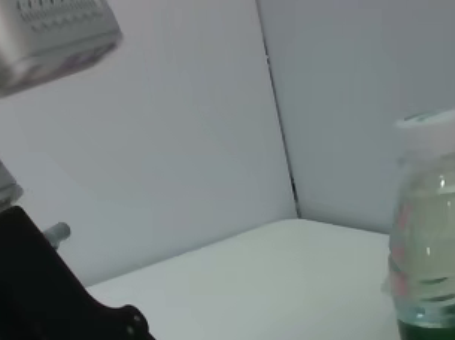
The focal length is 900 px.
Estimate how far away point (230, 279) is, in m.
0.88
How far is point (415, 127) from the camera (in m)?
0.42
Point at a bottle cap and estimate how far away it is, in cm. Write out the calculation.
Position in the image: (431, 136)
Opposite edges: (427, 113), (436, 157)
Size in the image = sqrt((436 - 427)^2 + (157 - 113)^2) = 45 px
Physical size ≈ 2.1 cm
Distance = focal length * physical size / size in the image = 900 * 2.1 / 45 = 42.0 cm
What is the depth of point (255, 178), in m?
1.04
